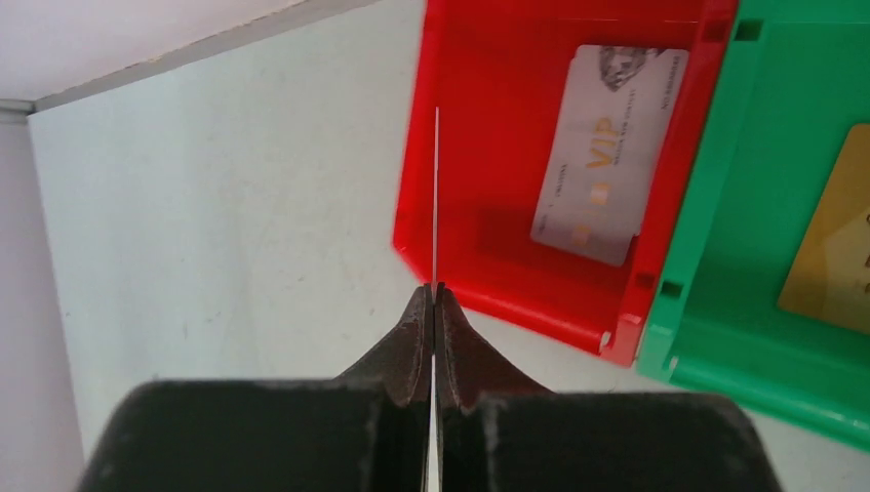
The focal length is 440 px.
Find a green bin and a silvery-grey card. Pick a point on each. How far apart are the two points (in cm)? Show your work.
Green bin: pixel (749, 297), depth: about 21.3 cm
Silvery-grey card: pixel (608, 154), depth: about 23.7 cm
Offset in the image plane: about 9.5 cm
Depth offset = 23.7 - 21.3 = 2.4 cm
Straight-line distance = sqrt(offset in the image plane^2 + depth offset^2) = sqrt(9.5^2 + 2.4^2) = 9.8 cm
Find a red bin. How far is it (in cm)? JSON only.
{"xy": [493, 154], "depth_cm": 26.1}
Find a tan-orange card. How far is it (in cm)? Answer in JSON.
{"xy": [833, 247], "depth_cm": 19.4}
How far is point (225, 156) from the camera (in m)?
0.404
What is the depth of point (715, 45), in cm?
14.6
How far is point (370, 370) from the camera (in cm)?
8.0
